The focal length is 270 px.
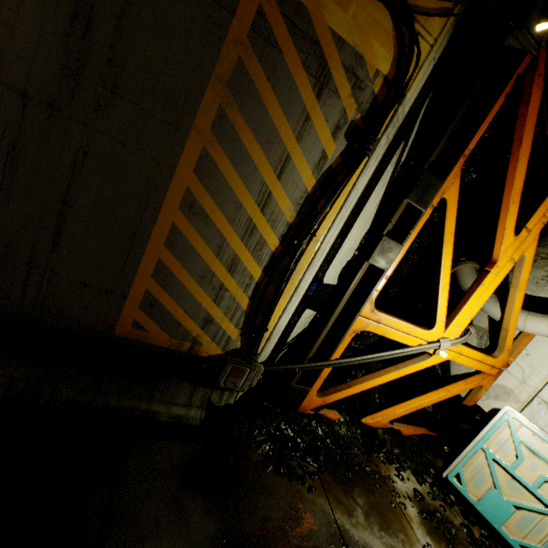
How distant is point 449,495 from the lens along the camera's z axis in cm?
546

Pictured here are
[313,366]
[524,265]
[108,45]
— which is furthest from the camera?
[524,265]

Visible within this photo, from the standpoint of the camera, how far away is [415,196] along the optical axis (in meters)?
3.98

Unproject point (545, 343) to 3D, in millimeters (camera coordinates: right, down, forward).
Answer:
(5934, 1528, 6000)

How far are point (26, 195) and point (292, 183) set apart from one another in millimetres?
2922

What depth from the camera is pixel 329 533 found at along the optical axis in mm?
3668

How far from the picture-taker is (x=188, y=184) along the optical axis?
3.22 m

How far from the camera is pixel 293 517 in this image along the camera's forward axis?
3.64 metres

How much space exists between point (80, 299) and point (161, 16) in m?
3.18

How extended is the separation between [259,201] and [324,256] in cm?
150

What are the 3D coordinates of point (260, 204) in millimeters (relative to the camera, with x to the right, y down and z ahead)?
(-170, -895, 3514)

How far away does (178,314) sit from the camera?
3.83 m

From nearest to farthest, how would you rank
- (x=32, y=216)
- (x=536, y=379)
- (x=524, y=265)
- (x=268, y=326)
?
(x=32, y=216) → (x=268, y=326) → (x=524, y=265) → (x=536, y=379)

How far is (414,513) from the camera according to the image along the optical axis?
15.3 ft

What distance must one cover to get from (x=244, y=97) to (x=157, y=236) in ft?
6.18

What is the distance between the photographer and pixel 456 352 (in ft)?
18.8

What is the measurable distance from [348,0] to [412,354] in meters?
7.82

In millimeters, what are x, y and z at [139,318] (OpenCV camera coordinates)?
(-1817, 598, 3715)

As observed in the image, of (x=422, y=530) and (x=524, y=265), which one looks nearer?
(x=422, y=530)

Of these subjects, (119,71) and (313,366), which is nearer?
(119,71)

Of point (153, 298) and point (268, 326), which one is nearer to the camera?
point (153, 298)

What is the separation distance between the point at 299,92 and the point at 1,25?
2754 mm

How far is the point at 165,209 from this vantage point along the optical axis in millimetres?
3264
